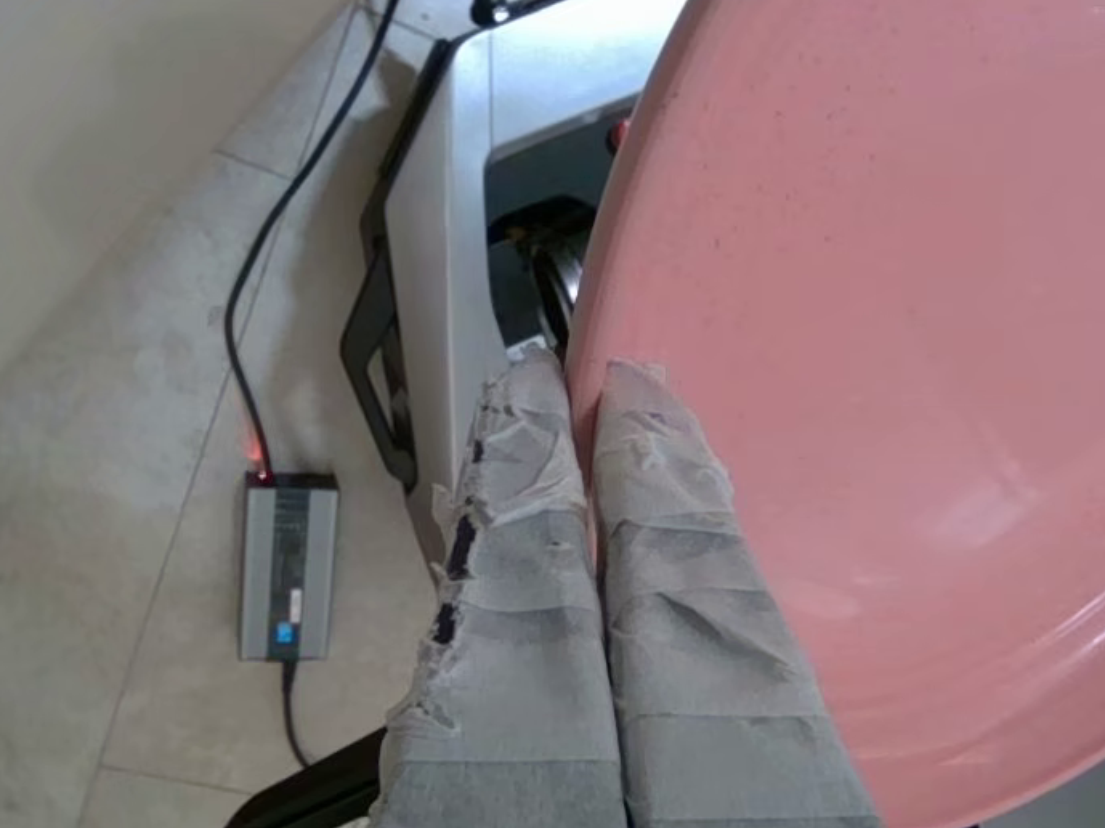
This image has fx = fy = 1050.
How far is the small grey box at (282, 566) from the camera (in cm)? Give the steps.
Actual size ≈ 9.8 cm
Edges: (243, 565), (332, 569)
Size in the image = √((332 - 243)² + (569 - 565)²) = 89 px
Distance from the camera = focal length · actual size / size in the image = 1050 · 9.8 / 89 = 115.6 cm
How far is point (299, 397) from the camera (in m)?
1.14
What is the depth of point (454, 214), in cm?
87.4
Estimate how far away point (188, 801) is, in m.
1.27
